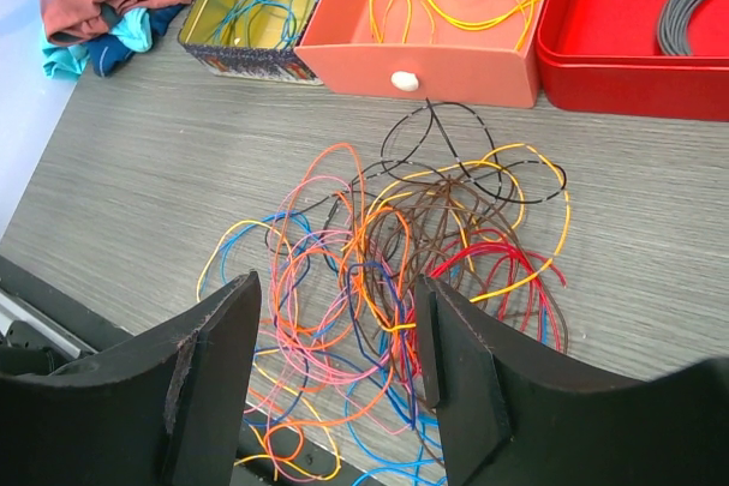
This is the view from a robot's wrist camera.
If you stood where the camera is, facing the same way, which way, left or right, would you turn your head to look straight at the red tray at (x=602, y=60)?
Right.
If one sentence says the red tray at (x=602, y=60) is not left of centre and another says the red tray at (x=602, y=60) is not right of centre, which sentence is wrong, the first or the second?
The second.
